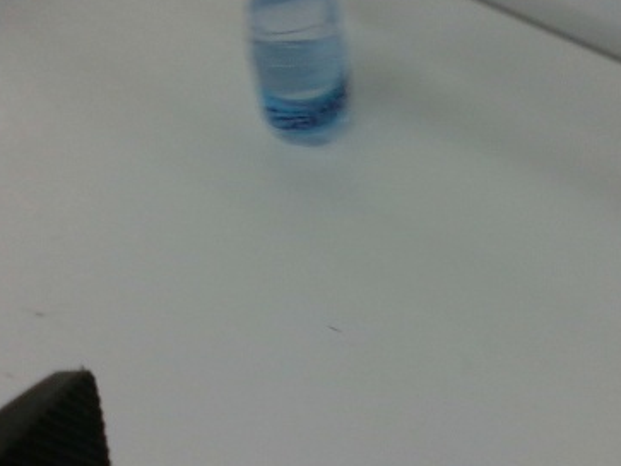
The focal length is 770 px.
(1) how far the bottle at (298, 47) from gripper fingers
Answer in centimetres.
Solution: Estimated at 40.7cm.
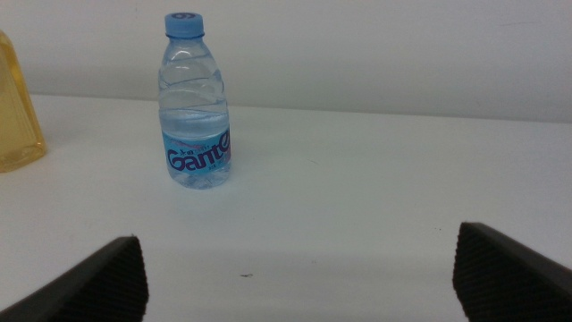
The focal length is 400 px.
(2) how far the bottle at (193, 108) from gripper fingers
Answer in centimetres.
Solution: Estimated at 27.5cm.
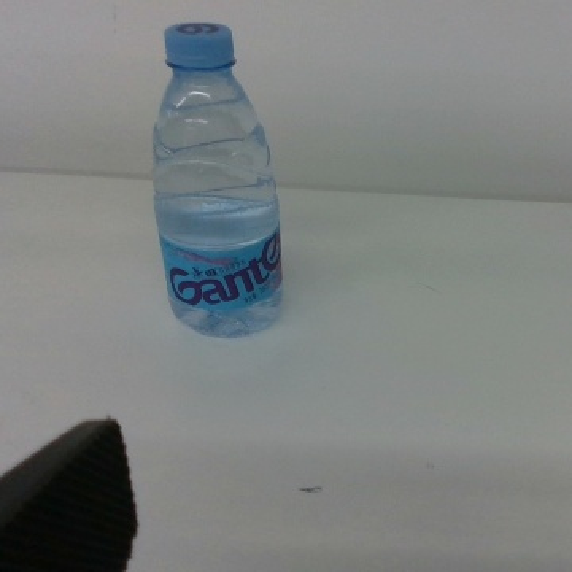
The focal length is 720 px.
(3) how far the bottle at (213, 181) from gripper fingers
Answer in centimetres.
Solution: Estimated at 27.6cm.
